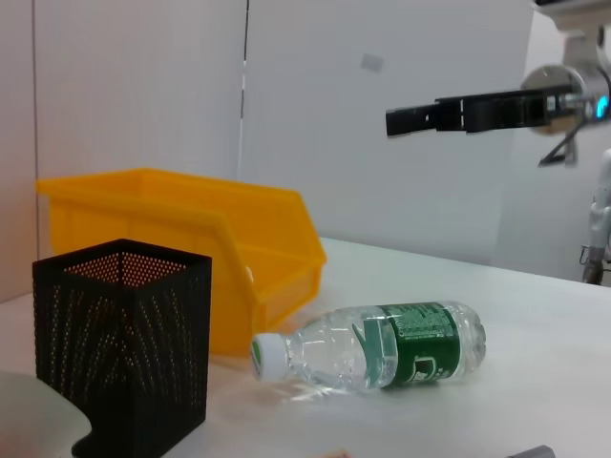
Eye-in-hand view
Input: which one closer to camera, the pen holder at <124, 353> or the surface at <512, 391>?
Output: The pen holder at <124, 353>
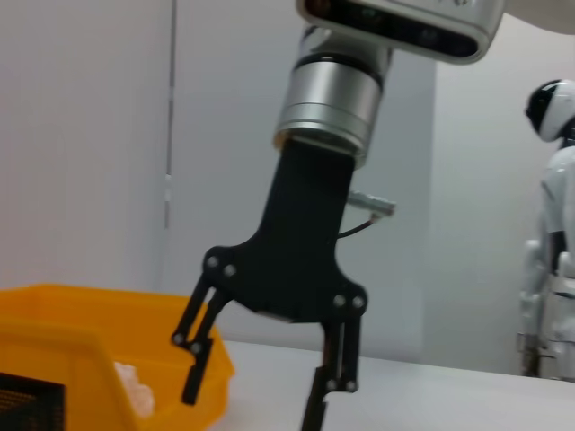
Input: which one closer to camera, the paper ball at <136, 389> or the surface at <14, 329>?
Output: The surface at <14, 329>
